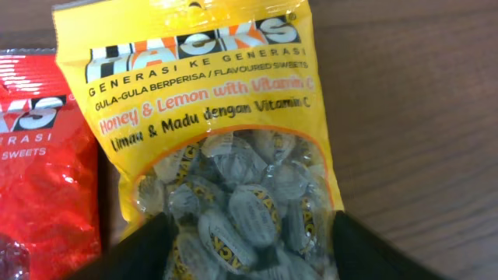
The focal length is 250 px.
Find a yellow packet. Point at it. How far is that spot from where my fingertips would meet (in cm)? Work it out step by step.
Where the fingertips would meet: pixel (246, 231), depth ~ 9.5 cm
Yellow packet: pixel (191, 73), depth ~ 9.6 cm
Ahead = object depth - fingertip depth = 9.6 - 9.5 = 0.1 cm
Right of the fingertips ~ -2.1 cm
Down from the fingertips ~ -6.0 cm
Straight-line distance = sqrt(ahead**2 + right**2 + down**2) = sqrt(0.1**2 + (-2.1)**2 + (-6.0)**2) = 6.4 cm
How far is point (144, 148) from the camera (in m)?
0.089
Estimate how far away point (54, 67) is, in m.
0.111
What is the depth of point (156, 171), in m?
0.088
